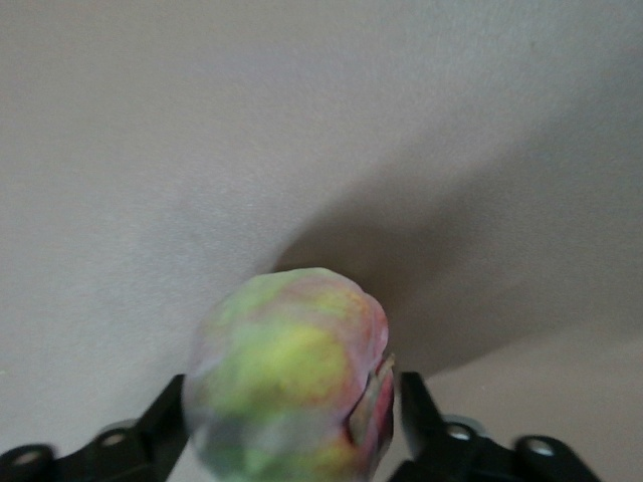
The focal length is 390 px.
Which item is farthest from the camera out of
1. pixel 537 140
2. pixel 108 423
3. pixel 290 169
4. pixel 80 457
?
pixel 108 423

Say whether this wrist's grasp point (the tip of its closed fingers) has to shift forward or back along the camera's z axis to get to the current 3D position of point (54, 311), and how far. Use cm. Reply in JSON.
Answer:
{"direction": "forward", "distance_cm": 3.4}

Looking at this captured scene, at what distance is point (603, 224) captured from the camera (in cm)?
13.5

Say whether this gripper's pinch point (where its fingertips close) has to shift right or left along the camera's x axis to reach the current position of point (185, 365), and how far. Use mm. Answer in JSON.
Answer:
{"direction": "left", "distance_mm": 58}

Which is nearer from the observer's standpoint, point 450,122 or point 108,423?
point 450,122

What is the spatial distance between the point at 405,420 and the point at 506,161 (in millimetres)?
100

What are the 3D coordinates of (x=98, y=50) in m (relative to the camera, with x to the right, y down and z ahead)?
(-0.088, -0.075, 0.151)

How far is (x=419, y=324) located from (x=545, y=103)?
9.3 centimetres

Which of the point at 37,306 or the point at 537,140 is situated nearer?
the point at 537,140

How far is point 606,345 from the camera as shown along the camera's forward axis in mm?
148

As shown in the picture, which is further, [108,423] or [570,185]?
[108,423]

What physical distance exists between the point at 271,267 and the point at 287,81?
7.4 cm

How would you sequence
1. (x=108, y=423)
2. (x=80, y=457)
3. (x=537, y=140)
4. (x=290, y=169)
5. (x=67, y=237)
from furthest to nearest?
(x=108, y=423) > (x=67, y=237) > (x=290, y=169) > (x=537, y=140) > (x=80, y=457)

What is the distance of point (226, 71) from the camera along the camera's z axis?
0.14 m

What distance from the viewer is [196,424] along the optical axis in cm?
11.0

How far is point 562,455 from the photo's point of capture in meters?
0.10

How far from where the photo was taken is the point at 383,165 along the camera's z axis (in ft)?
0.47

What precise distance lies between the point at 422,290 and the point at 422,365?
0.114ft

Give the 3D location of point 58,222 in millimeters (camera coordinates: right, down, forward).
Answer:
(-124, -9, 180)

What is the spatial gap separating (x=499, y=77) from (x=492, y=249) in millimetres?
60

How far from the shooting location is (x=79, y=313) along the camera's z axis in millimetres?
195

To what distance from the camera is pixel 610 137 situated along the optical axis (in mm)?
127

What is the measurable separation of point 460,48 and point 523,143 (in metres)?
0.04

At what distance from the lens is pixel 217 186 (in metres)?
0.16

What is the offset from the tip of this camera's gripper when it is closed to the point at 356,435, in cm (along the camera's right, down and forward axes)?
(2.0, -0.6, -5.5)

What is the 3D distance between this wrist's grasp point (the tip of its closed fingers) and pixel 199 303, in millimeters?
58

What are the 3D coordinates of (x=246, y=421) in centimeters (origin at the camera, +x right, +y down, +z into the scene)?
(-2.0, 4.7, 10.1)
